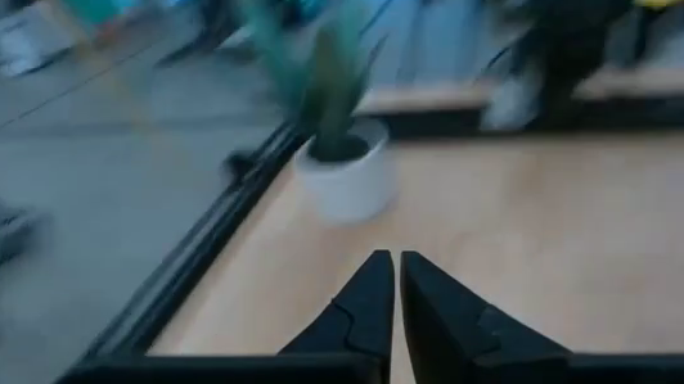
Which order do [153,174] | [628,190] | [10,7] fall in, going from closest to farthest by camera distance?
[628,190] < [153,174] < [10,7]

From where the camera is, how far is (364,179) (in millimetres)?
430

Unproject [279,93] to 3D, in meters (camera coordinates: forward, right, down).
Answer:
(0.403, -0.059, -0.094)

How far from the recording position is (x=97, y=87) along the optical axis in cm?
435.4

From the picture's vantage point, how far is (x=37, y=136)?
11.971 feet

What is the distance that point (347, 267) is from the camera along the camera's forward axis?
0.403 meters

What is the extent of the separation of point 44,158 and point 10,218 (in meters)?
0.914

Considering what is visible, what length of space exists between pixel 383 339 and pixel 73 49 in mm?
5588

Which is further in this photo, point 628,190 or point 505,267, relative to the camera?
point 628,190

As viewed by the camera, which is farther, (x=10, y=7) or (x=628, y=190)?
(x=10, y=7)

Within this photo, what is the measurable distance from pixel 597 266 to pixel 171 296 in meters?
0.391

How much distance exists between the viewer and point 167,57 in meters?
4.439

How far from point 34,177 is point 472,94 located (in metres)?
3.302

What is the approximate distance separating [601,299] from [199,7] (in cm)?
404.7

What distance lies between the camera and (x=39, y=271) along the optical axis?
2.022 metres

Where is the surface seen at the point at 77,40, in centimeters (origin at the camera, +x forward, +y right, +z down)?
(457.4, -281.6, -161.9)

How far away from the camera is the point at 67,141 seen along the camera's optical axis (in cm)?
334.7

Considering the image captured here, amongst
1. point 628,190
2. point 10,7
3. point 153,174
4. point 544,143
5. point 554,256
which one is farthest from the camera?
point 10,7

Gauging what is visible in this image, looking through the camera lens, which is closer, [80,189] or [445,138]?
[445,138]

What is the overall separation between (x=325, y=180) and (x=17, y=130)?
15.101 ft

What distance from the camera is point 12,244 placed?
2.298 metres

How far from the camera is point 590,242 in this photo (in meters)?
0.347

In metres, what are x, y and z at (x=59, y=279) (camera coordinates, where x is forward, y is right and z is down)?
(1.927, -1.280, 0.399)
